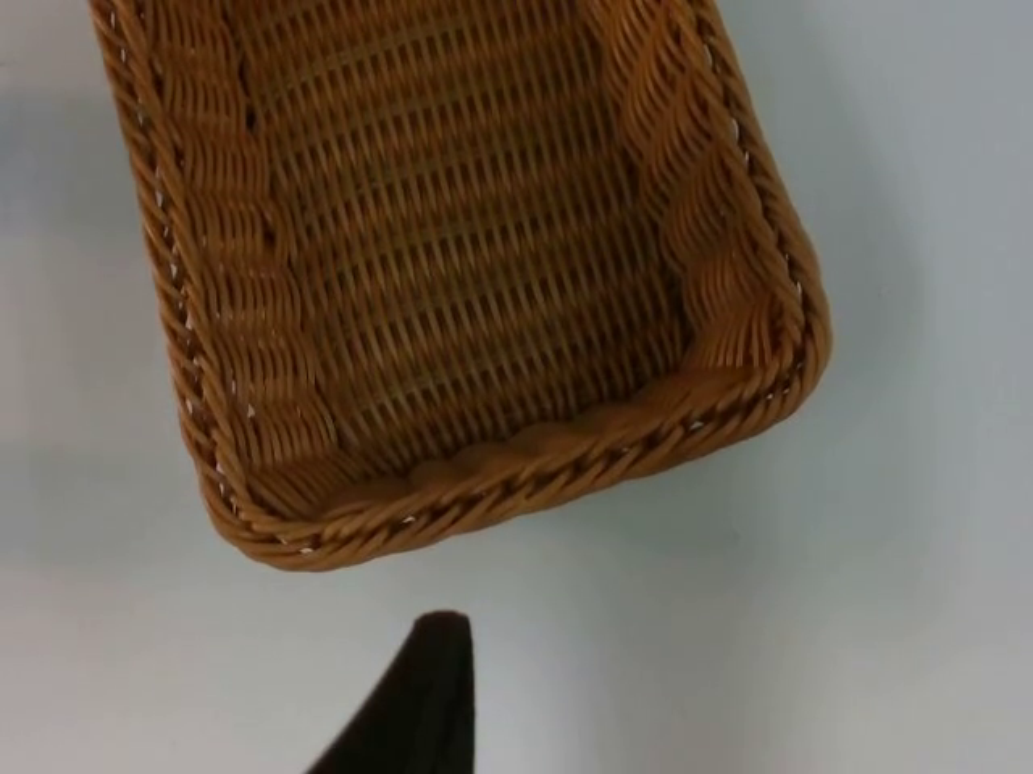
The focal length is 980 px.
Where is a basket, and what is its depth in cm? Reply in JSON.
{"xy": [486, 266], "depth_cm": 35.1}
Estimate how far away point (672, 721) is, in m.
0.336
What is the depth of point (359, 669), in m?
0.344
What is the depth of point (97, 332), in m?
0.367
